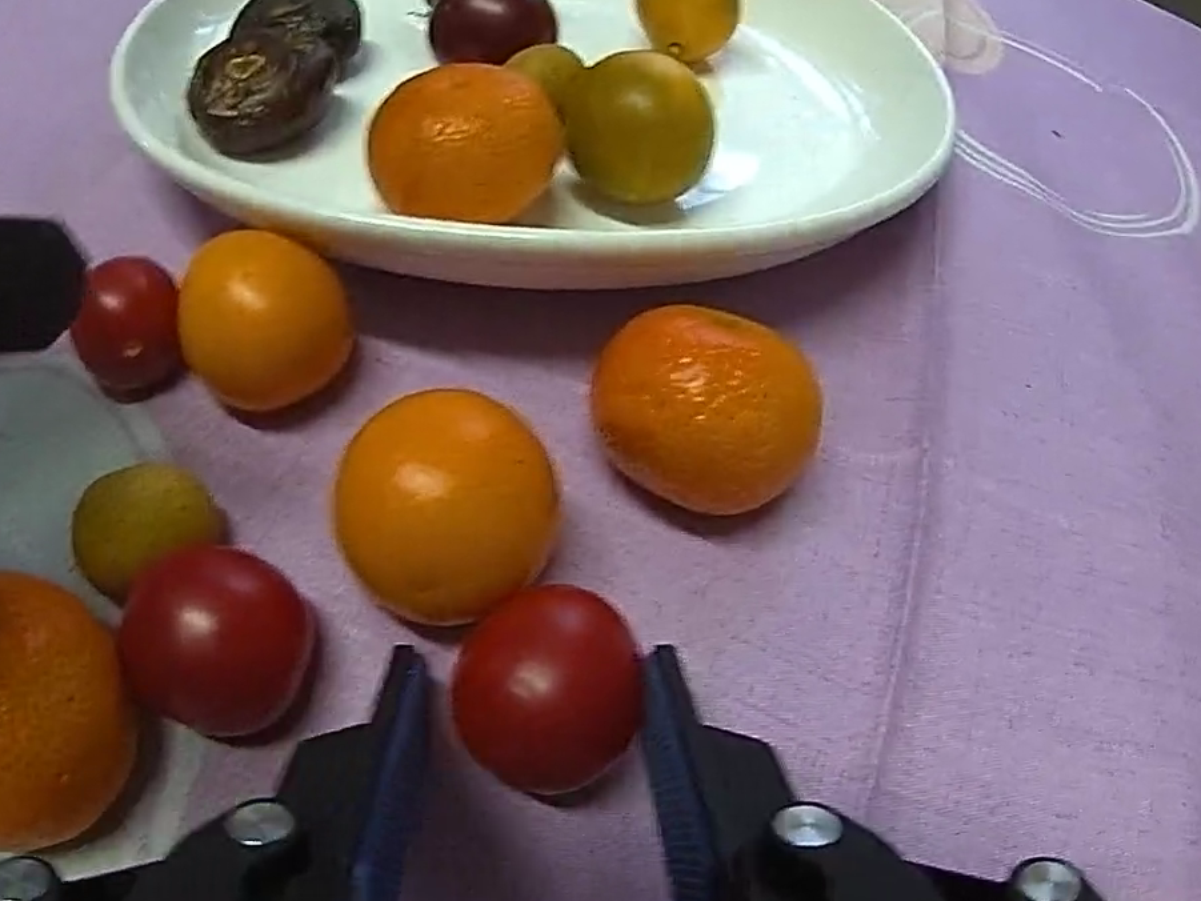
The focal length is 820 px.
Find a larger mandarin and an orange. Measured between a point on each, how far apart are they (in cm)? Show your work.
Larger mandarin: at (7, 709), depth ≈ 9.4 cm
Orange: at (447, 505), depth ≈ 12.0 cm
Offset in the image plane ≈ 6.8 cm
Depth offset = 12.0 − 9.4 = 2.6 cm
Total distance = √(offset in the image plane² + depth offset²) = √(6.8² + 2.6²) = 7.3 cm
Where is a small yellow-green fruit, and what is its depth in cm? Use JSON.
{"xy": [143, 529], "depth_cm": 12.6}
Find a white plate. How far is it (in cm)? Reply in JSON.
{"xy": [867, 143], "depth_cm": 21.3}
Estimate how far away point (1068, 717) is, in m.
0.13
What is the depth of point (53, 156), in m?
0.22
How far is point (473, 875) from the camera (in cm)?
11.5
